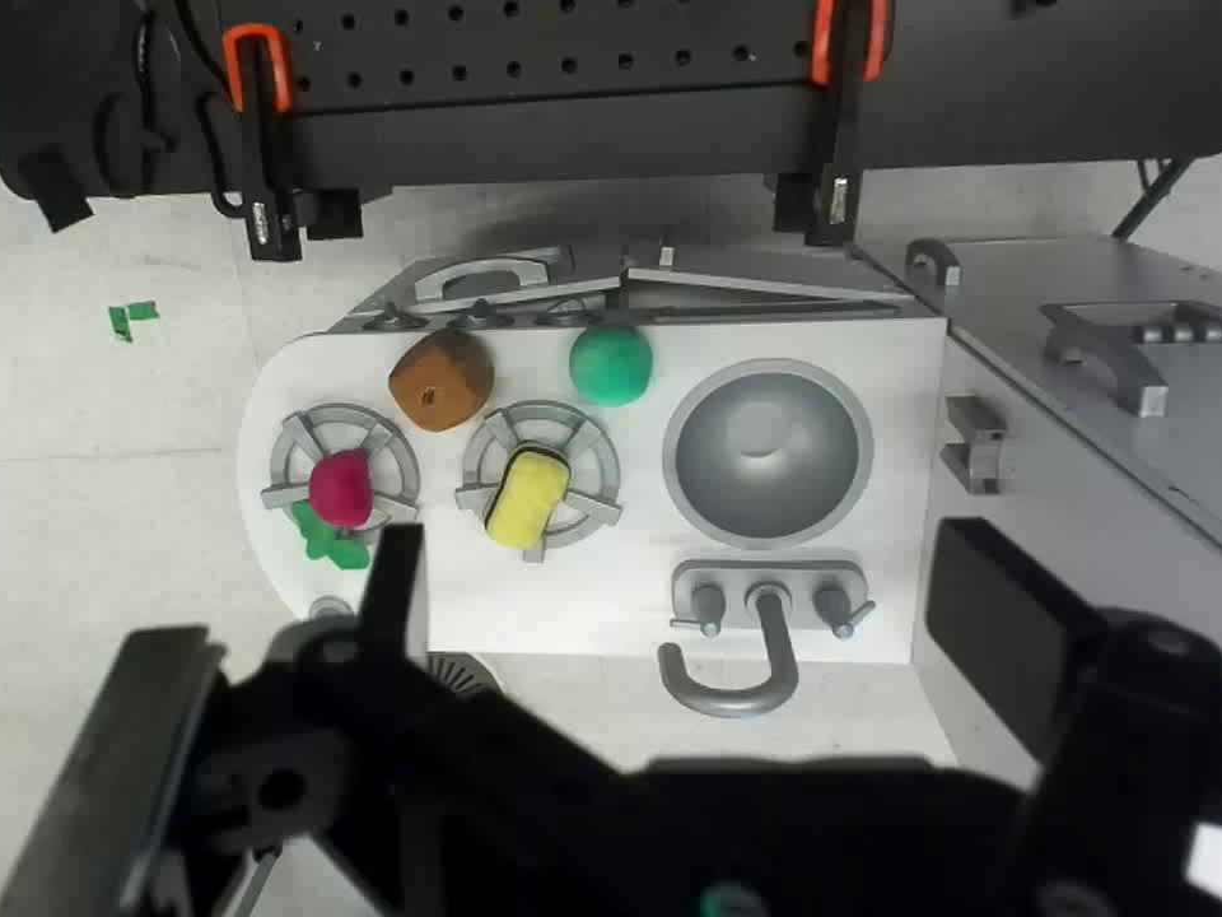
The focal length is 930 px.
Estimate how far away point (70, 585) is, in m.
1.465
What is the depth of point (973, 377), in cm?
65.5
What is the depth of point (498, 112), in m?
0.608
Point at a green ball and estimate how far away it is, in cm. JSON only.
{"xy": [610, 358], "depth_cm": 70.7}
